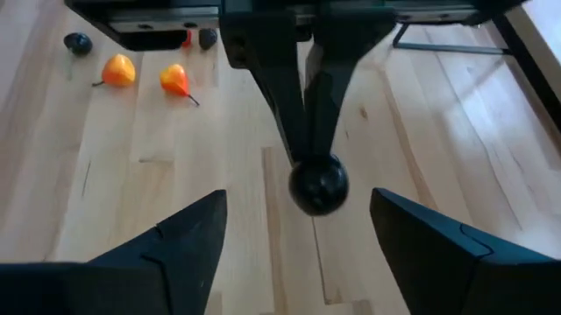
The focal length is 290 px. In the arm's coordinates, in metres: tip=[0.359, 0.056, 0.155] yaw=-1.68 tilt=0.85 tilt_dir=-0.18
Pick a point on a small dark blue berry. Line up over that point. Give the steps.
Small dark blue berry: pixel (79, 44)
Spot straight below the gripper: (305, 204)
Error right in the picture ~ -0.220 m
Error up in the picture ~ 0.217 m
Picture right, in the arm's axes = (cos(yaw), sin(yaw)) = (cos(-1.68), sin(-1.68)) = (-0.109, -0.994)
Picture up, in the arm's axes = (-sin(yaw), cos(yaw)) = (0.994, -0.109)
Move = error right * picture right + error up * picture up = -0.220 * (-0.109, -0.994) + 0.217 * (0.994, -0.109) = (0.240, 0.195) m
New position = tip + move = (0.359, 0.056) + (0.240, 0.195) = (0.599, 0.251) m
Length of the move = sqrt(0.240**2 + 0.195**2) = 0.309 m
Lined up before moving (within 0.02 m)? 0.309 >= 0.02, so no
